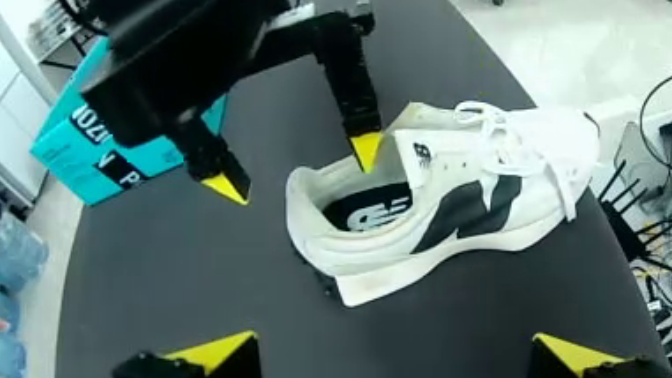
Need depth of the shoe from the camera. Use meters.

~0.260 meters

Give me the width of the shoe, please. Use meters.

~0.130 meters

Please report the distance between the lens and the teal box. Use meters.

~0.381 meters

